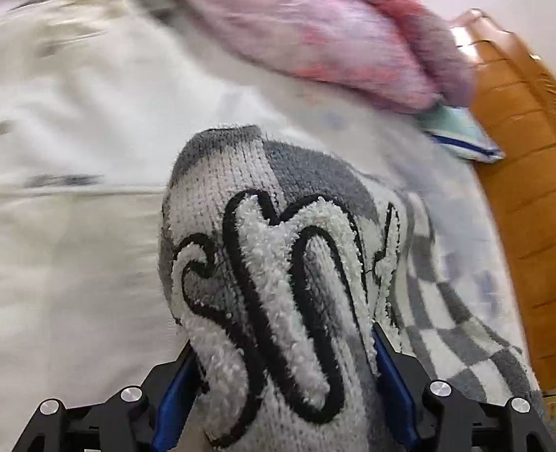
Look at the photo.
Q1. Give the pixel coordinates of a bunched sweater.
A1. 278,294

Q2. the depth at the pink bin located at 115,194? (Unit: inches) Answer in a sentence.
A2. I don't see the pink bin anywhere in the frame.

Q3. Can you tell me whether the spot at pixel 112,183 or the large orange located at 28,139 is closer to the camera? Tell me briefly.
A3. This photo doesn't show any large orange.

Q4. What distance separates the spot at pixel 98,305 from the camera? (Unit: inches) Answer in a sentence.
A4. As far as I can tell, the spot at pixel 98,305 is 7.2 inches from the camera.

